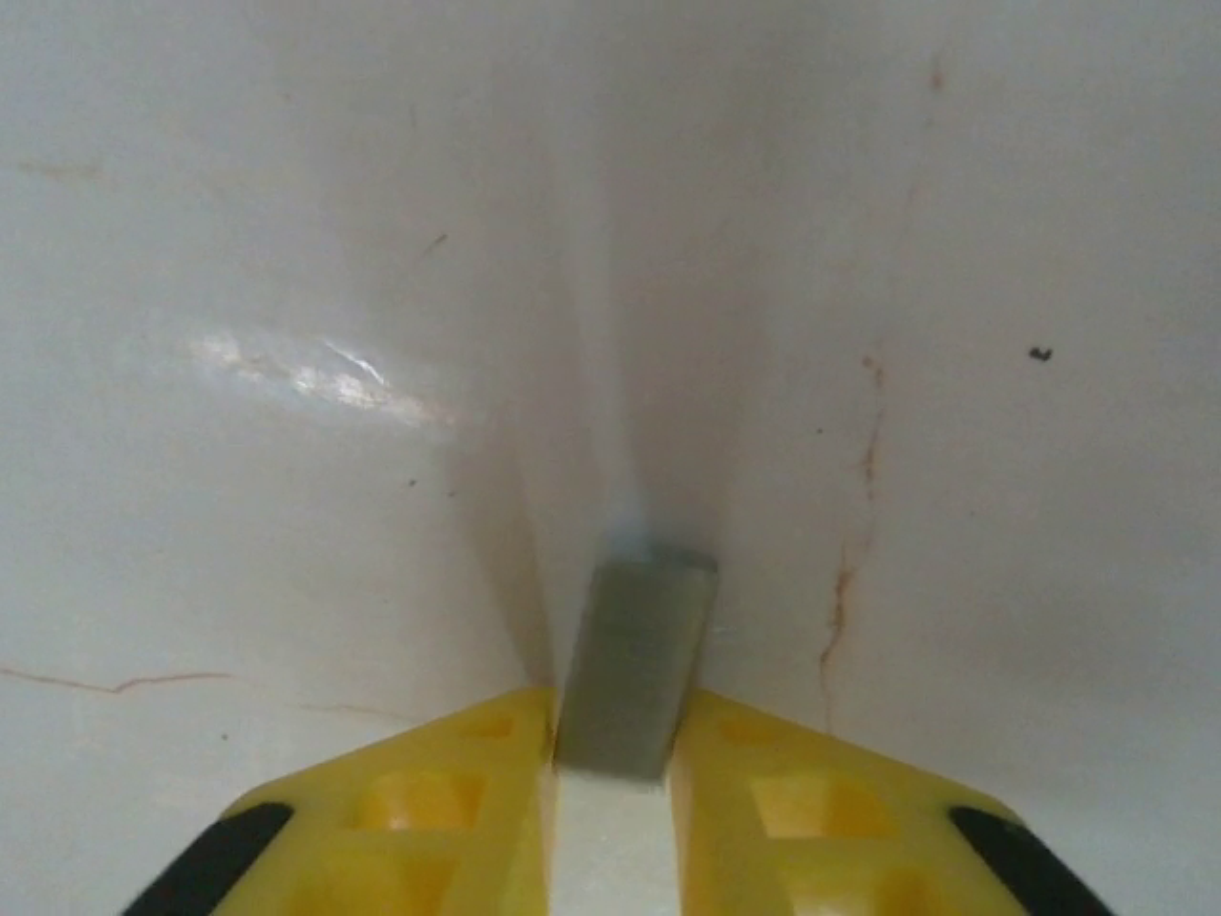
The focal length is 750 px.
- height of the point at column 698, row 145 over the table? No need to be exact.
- Approximately 0 cm
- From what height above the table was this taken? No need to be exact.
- Approximately 7 cm
